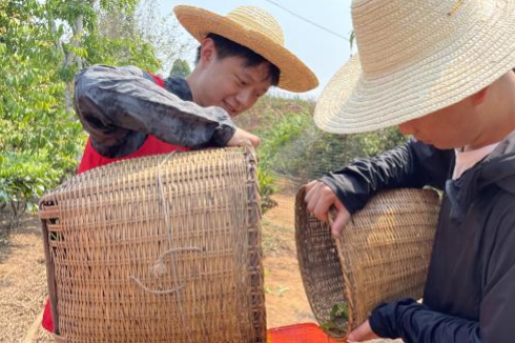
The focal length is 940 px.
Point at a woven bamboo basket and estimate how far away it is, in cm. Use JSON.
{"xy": [157, 256], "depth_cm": 149.7}
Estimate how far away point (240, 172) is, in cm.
150.9
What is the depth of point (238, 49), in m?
1.853
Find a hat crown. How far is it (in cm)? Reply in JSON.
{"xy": [411, 11], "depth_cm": 138.4}
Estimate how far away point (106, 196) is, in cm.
152.1
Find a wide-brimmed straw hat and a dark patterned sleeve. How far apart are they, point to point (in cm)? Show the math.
Wide-brimmed straw hat: at (436, 39), depth ≈ 139.1 cm
Dark patterned sleeve: at (142, 112), depth ≈ 151.7 cm
Offset across the image ≈ 46.6 cm
Depth offset = 151.7 − 139.1 = 12.6 cm
Distance = √(offset across the image² + depth offset²) = √(46.6² + 12.6²) = 48.3 cm
